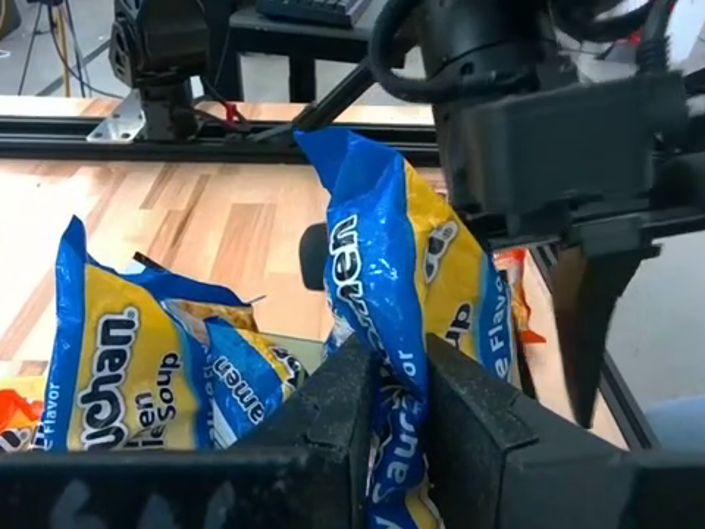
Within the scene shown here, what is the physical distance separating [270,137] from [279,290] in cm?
22.1

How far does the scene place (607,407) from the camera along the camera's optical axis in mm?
296

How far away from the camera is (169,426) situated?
0.17 metres

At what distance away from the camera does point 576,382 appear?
7.64 inches

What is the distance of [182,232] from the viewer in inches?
16.70

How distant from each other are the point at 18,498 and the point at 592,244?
0.18m

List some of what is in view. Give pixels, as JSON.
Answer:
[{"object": "blue-and-yellow Maruchan packet", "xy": [391, 250]}]

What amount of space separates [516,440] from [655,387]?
151.3 centimetres

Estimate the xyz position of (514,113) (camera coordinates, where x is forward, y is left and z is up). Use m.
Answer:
(0.138, -0.047, 0.043)

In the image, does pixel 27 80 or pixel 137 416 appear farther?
pixel 27 80

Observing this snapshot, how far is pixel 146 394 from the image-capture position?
0.16 m

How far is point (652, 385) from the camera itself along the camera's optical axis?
1.30 metres

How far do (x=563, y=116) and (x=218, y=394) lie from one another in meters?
0.15

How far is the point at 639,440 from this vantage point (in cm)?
27.9

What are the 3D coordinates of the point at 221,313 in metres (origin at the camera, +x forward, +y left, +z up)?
(0.201, 0.056, -0.021)

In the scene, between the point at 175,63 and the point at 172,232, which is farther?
the point at 175,63

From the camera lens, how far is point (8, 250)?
15.54 inches

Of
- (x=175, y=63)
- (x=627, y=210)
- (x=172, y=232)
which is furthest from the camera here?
(x=175, y=63)
